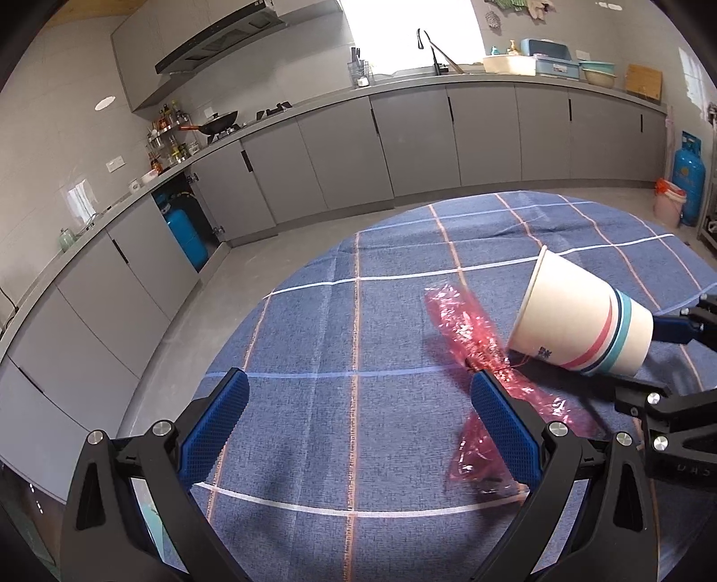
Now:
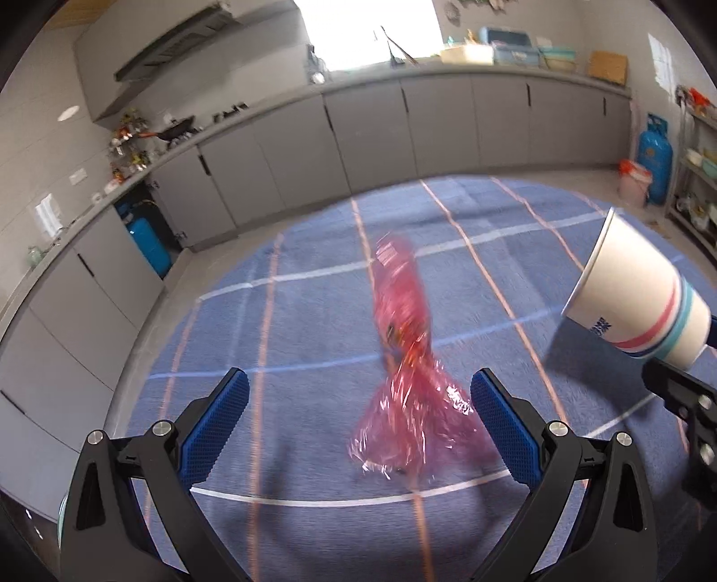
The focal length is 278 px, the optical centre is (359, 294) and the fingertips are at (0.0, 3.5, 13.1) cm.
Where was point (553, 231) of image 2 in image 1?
[617, 249]
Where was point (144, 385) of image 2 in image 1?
[200, 382]
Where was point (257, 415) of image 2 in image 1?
[354, 421]
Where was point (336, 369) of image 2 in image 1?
[439, 374]
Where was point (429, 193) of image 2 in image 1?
[504, 205]
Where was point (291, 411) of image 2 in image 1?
[393, 417]
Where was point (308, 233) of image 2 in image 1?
[389, 233]
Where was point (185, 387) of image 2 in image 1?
[260, 388]
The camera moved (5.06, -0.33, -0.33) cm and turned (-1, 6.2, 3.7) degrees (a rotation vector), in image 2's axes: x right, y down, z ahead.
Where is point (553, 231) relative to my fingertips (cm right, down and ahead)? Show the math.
Same point in image 1: (617, 249)
Lens distortion: too large to triangulate
Depth by eye ≈ 21.4 cm
Right of the camera ≈ 18.7 cm
Down from the camera ≈ -6.1 cm
From the fingertips = (right, down, depth) − fingertips = (18.7, -6.1, 21.4) − (0.0, 3.5, 13.1) = (18.7, -9.6, 8.3) cm
Is that point where the fingertips would close? no
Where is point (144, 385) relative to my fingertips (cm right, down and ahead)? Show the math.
Same point in image 1: (200, 382)
Lens distortion: too large to triangulate
Depth by eye ≈ 18.9 cm
Right of the camera ≈ -19.9 cm
Down from the camera ≈ 8.4 cm
From the fingertips = (right, down, depth) − fingertips = (-19.9, 8.4, 18.9) − (0.0, 3.5, 13.1) = (-19.9, 4.9, 5.8) cm
Is that point where the fingertips would close? no
